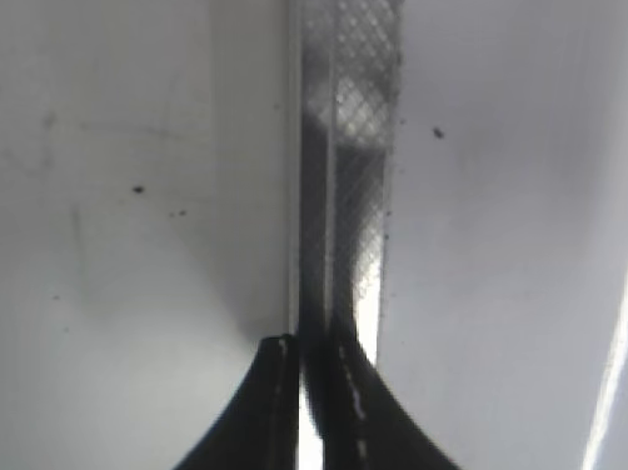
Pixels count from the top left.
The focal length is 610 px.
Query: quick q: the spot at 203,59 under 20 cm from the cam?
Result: Yes.
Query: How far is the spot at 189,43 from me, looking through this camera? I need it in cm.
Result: 10.2 cm.
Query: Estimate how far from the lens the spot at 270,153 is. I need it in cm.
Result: 10.7 cm.
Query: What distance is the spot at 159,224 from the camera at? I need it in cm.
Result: 11.4 cm.
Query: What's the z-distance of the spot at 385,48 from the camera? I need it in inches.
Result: 4.2 in.
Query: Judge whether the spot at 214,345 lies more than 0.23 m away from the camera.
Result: No.
